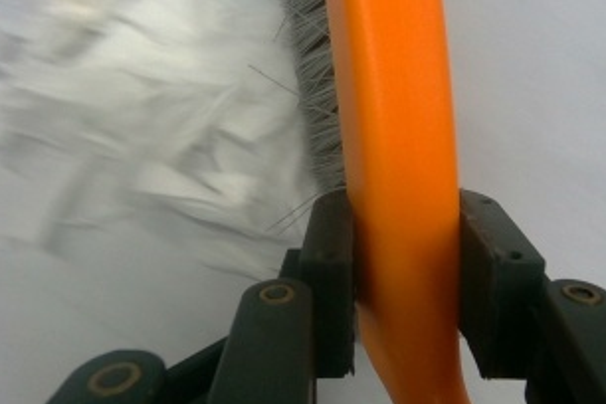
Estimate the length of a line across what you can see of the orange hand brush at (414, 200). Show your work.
Real size ≈ 2.3 cm
Opposite edges: (351, 207), (457, 196)
Size in pixels = √((457 - 351)² + (207 - 196)²) = 107 px
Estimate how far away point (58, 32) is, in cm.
16.3
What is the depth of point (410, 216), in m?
0.086
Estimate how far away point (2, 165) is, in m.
0.159
